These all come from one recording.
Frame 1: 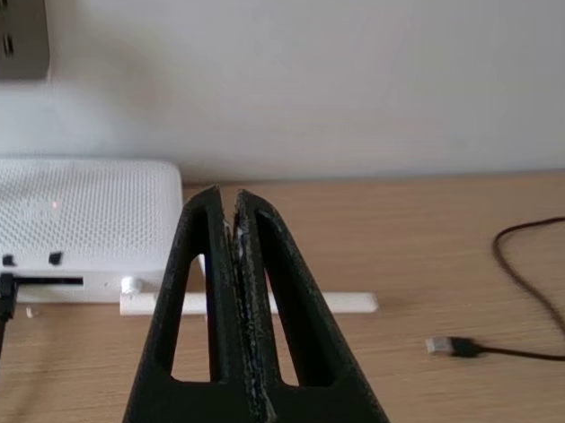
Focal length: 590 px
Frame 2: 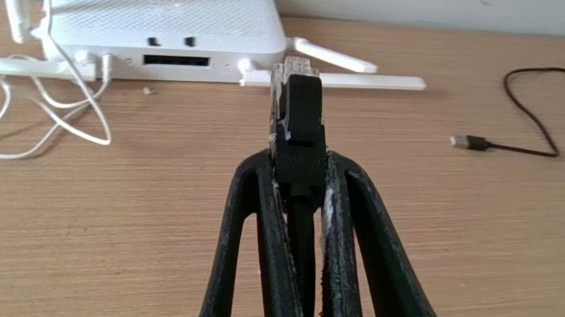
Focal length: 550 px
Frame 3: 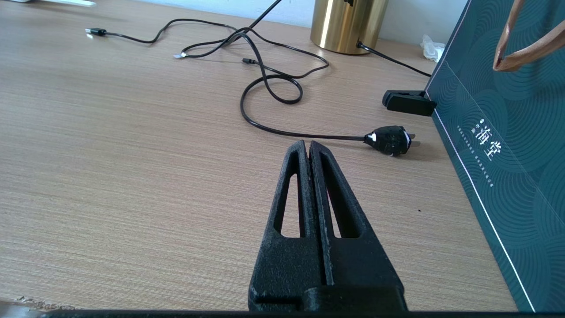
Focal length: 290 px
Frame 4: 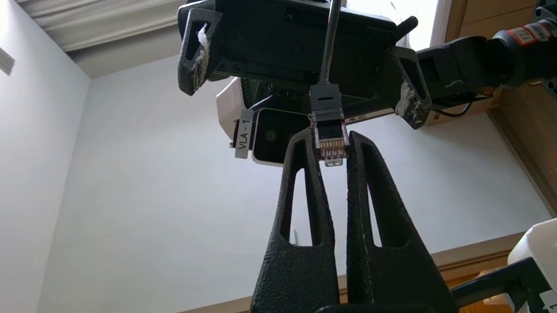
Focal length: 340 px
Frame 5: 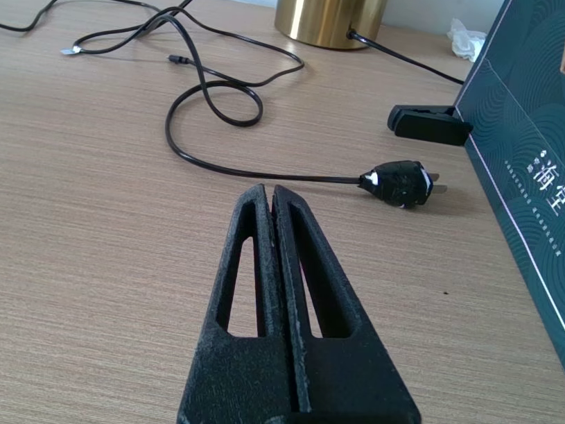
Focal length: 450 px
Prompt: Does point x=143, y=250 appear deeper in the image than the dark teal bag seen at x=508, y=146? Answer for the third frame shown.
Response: no

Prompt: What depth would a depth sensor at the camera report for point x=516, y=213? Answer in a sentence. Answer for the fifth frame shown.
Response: The distance between the lens and point x=516, y=213 is 31.6 centimetres.

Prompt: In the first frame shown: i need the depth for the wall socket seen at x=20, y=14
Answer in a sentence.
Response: Seen from the camera, the wall socket seen at x=20, y=14 lies at a depth of 36.7 centimetres.

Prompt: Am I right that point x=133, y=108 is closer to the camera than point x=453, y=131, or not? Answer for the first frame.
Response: yes

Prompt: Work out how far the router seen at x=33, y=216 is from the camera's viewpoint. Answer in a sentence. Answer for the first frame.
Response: As far as I can tell, the router seen at x=33, y=216 is 38.7 centimetres from the camera.

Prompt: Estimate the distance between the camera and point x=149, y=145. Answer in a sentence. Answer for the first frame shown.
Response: The range from the camera to point x=149, y=145 is 47.5 centimetres.

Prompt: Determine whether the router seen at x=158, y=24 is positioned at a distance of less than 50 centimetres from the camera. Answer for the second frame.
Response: yes

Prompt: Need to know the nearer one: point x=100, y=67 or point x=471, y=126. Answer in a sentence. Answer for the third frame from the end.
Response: Point x=100, y=67 and point x=471, y=126 differ in depth, and the closer of them is point x=471, y=126.

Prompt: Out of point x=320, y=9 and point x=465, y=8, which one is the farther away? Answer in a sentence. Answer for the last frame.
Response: Depth comparison of point x=320, y=9 and point x=465, y=8: the farther is point x=465, y=8.

